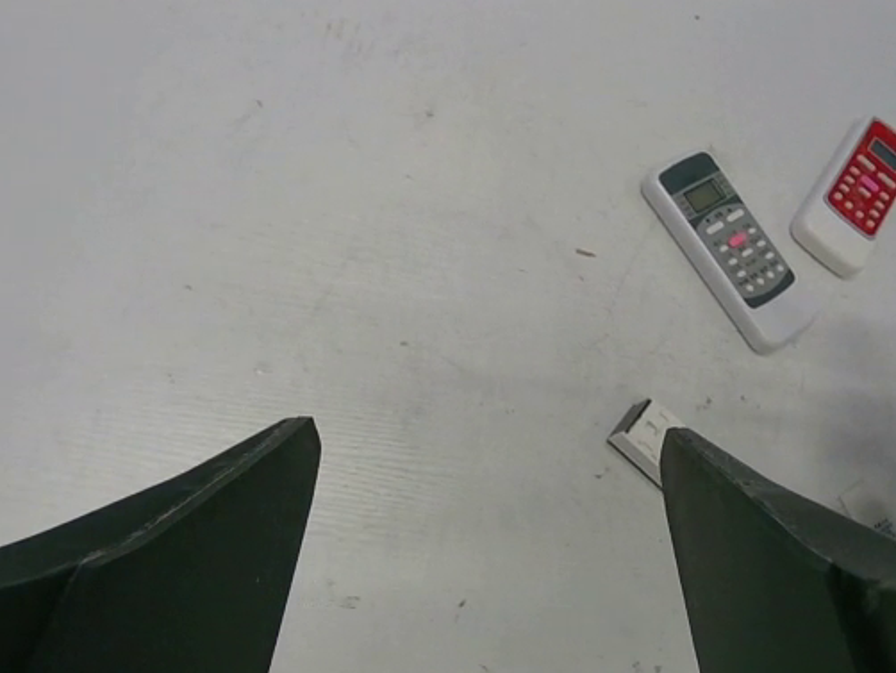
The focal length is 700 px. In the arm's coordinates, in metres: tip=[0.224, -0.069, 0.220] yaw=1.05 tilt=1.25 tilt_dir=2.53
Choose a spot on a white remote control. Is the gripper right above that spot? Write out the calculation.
White remote control: pixel (689, 195)
Where the gripper would land: (380, 536)
Gap right in the picture ≈ 0.169 m
Gap up in the picture ≈ 0.210 m
Picture right, in the arm's axes = (cos(yaw), sin(yaw)) = (cos(1.05), sin(1.05)) = (0.498, 0.867)
Picture up, in the arm's axes = (-sin(yaw), cos(yaw)) = (-0.867, 0.498)
Move = gap right × picture right + gap up × picture up = 0.169 × (0.498, 0.867) + 0.210 × (-0.867, 0.498) = (-0.098, 0.251) m
Goal = tip + move = (0.224, -0.069) + (-0.098, 0.251) = (0.126, 0.182) m
Distance to move = √((-0.098)² + 0.251²) = 0.269 m
Lined up (within 0.02 m)? 0.269 ≥ 0.02, so no
